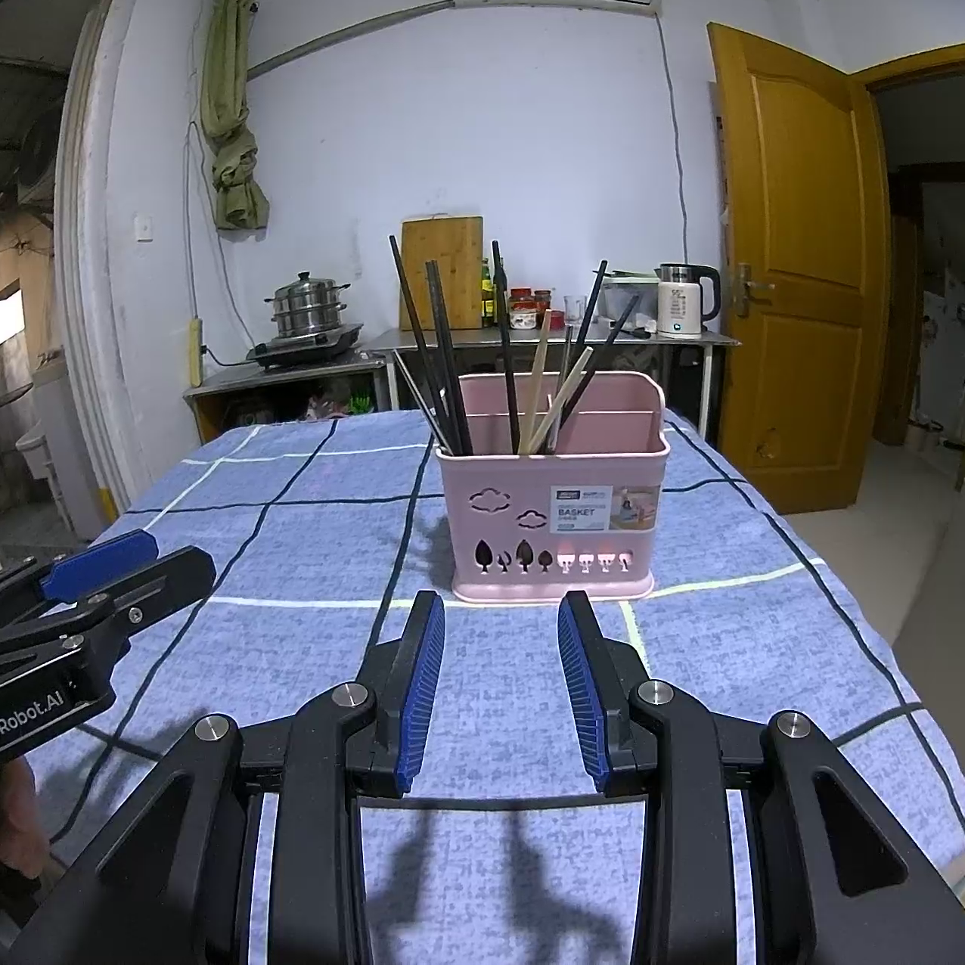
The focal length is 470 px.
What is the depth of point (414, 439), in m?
0.624
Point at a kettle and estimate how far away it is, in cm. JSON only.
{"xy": [679, 294], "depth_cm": 123.5}
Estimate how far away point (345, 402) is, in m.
1.411
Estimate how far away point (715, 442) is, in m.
1.581
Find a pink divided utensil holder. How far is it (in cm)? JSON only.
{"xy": [536, 525], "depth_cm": 29.6}
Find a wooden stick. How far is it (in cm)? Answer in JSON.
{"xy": [578, 369], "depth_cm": 24.1}
